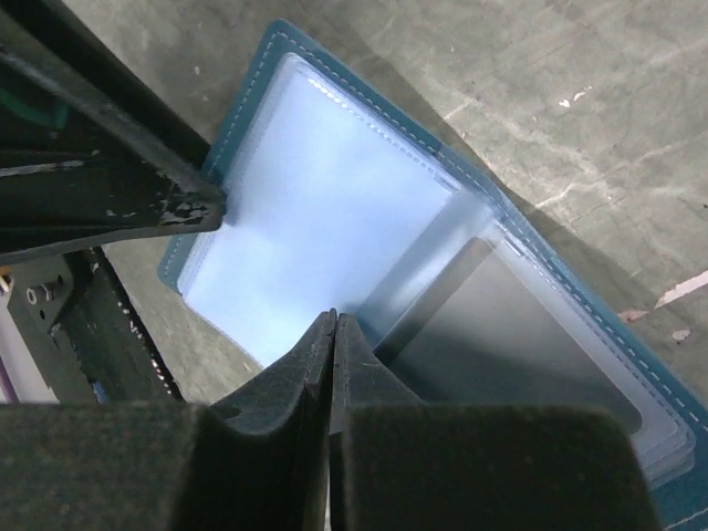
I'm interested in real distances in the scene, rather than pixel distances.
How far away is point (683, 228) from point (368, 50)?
3.62 inches

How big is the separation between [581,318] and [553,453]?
9.4 cm

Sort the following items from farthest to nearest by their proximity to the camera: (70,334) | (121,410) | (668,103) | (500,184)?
1. (70,334)
2. (500,184)
3. (668,103)
4. (121,410)

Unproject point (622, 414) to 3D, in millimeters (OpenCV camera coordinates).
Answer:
(64, 36, 114)

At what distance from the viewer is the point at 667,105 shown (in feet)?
0.327

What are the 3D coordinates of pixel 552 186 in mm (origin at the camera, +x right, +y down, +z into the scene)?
(48, -19, 116)

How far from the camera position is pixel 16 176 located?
0.377 feet

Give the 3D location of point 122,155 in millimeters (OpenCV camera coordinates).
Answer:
(-59, -28, 122)

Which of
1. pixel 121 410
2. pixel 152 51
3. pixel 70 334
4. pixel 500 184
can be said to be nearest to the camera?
pixel 121 410

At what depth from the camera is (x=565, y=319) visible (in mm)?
117

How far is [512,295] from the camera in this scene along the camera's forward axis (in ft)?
0.402

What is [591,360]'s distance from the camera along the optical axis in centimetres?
11.6

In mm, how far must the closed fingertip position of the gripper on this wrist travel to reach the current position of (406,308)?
24

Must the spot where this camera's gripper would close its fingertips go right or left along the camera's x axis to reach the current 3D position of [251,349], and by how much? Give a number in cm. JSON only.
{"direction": "left", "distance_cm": 3.2}

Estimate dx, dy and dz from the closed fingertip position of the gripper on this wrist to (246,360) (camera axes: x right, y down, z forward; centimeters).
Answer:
(-3.9, 2.1, 4.9)

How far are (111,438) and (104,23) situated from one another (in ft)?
0.749

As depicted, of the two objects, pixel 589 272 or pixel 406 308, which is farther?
pixel 406 308

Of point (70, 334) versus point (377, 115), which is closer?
point (377, 115)

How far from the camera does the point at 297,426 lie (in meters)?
0.065

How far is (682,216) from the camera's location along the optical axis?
0.336 feet

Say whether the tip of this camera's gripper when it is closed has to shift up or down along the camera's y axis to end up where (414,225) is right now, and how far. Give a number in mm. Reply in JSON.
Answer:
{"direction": "up", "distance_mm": 29}

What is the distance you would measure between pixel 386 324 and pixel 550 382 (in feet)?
0.154

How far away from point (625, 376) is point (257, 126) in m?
0.121

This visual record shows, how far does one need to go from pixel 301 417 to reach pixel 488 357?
0.228 ft

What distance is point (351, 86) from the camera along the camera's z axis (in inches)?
5.27

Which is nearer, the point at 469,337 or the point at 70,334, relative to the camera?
the point at 469,337

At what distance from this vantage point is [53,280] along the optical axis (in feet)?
0.866
